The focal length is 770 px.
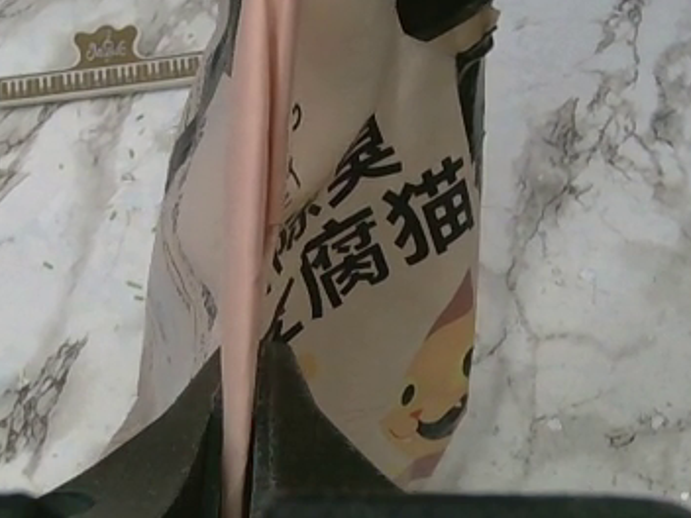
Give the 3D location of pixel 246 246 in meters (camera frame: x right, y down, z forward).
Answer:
(-0.015, -0.002, 0.114)

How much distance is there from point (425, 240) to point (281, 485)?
15.2cm

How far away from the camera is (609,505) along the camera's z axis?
3.4cm

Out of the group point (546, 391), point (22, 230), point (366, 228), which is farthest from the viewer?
point (22, 230)

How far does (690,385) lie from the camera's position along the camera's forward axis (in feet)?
1.203

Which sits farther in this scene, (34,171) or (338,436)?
(34,171)

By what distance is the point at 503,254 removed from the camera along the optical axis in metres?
0.406

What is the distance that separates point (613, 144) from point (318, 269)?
0.295m

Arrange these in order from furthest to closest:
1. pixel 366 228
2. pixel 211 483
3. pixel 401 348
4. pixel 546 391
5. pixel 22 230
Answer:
1. pixel 22 230
2. pixel 546 391
3. pixel 401 348
4. pixel 366 228
5. pixel 211 483

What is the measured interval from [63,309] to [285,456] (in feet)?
1.113

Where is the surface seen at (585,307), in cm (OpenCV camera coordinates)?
(11.8, 2.4, 38.9)

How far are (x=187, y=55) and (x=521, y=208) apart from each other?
22.2cm

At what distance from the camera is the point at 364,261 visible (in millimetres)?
213

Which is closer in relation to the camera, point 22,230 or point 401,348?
point 401,348

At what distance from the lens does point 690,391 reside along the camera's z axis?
0.365 m

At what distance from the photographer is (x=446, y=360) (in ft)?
0.830

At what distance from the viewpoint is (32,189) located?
0.438 meters

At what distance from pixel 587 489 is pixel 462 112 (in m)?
0.202

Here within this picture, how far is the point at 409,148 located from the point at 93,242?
0.262 meters

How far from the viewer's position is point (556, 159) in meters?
0.437

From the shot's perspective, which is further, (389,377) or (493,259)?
(493,259)

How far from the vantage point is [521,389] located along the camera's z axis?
36.7cm

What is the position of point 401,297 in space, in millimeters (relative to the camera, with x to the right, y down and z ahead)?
(16, 11, 228)
